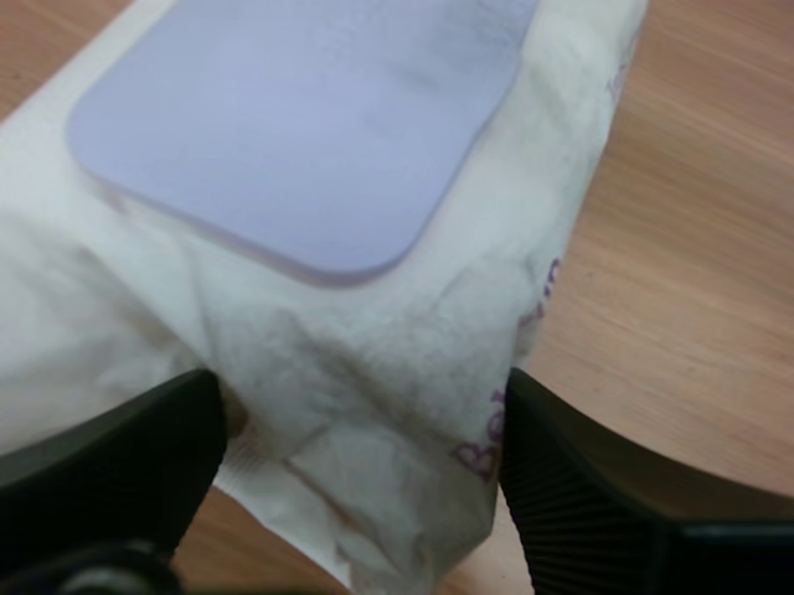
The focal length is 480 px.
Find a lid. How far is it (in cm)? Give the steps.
Position in the image: (309, 123)
Edges: (68, 139), (474, 139)
Apparent size = 474 - 68 = 406 px
Actual size ≈ 7.1 cm
Depth = focal length · actual size / apparent size = 480 · 7.1 / 406 = 8.4 cm
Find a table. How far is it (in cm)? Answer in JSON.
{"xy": [696, 249], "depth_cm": 19.2}
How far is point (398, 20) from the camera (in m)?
0.102
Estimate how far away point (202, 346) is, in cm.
8.1
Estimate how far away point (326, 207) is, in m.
0.081
